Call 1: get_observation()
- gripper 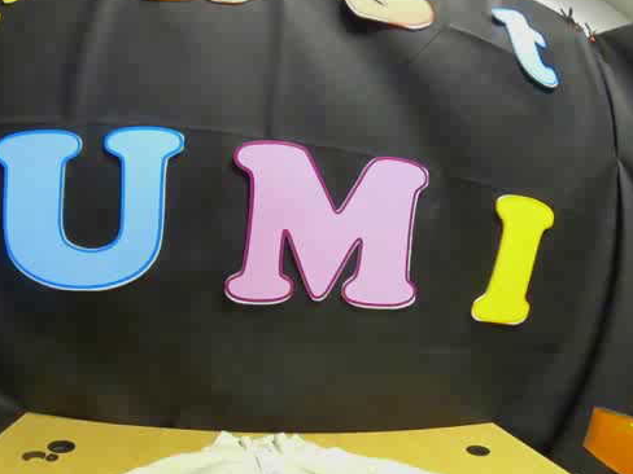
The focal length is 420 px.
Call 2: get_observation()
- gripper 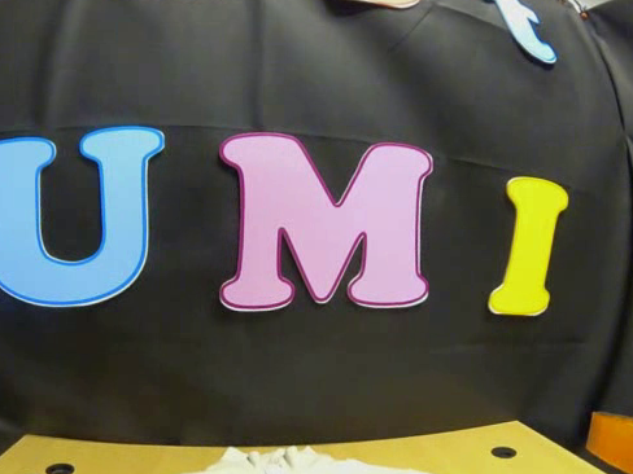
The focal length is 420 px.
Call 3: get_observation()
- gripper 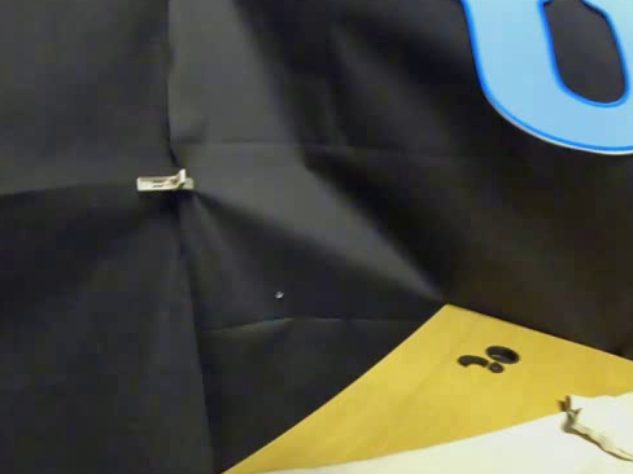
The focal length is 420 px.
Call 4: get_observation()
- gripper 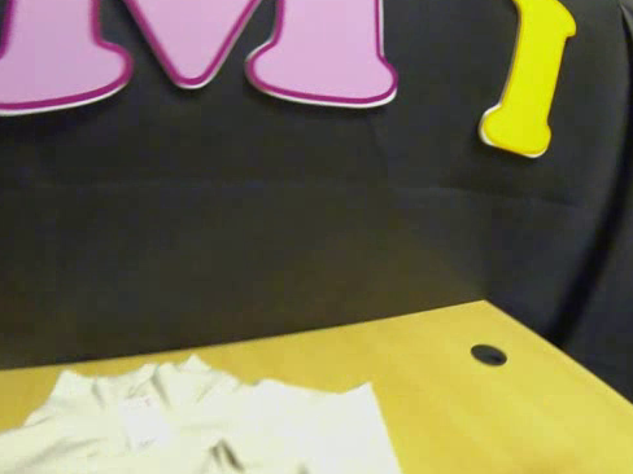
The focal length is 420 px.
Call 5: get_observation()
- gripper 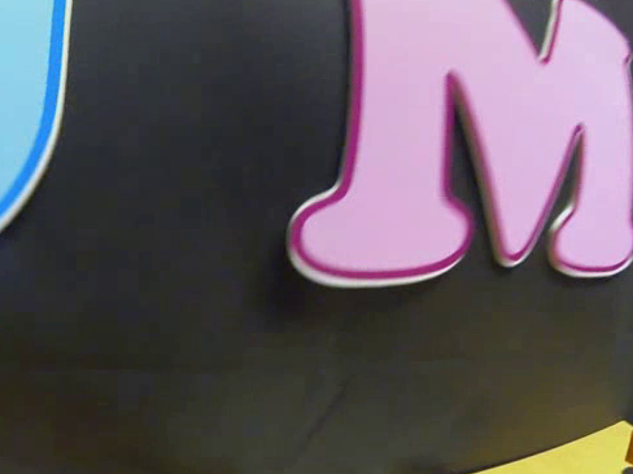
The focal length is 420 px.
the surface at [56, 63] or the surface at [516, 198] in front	the surface at [56, 63]
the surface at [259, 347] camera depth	23.8 cm
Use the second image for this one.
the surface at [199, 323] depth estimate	63.1 cm
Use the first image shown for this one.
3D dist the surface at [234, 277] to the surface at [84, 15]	65.4 cm
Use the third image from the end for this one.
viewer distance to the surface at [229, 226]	66.1 cm
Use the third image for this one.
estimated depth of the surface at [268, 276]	69.7 cm
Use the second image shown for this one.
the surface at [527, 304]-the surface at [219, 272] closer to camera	the surface at [219, 272]
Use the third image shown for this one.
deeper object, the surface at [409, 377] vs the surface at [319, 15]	the surface at [319, 15]
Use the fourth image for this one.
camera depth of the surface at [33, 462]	25.3 cm
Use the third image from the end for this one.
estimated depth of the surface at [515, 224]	57.7 cm
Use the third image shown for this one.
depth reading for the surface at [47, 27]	44.6 cm
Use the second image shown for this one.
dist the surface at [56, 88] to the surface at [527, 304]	96.4 cm
